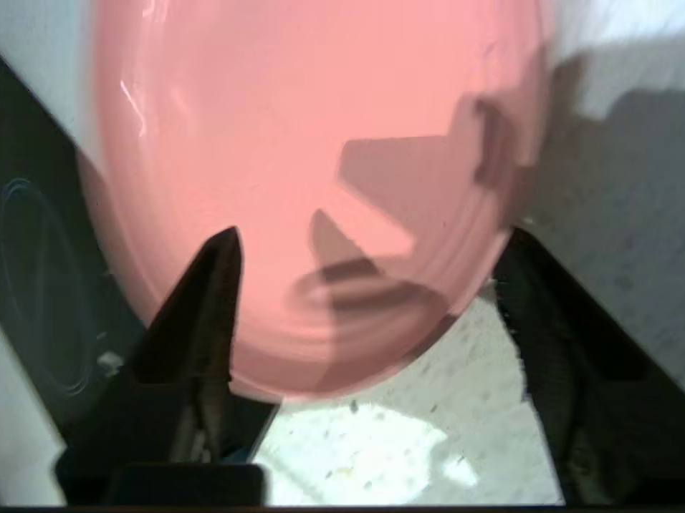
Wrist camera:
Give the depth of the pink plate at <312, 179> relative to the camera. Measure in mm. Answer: 182 millimetres
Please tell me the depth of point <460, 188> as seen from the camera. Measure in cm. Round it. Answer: 15 centimetres
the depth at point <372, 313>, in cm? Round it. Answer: 17 centimetres
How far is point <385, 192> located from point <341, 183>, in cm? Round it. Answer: 2 centimetres
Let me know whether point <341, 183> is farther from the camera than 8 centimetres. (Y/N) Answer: Y
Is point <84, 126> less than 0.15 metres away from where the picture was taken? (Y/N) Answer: N
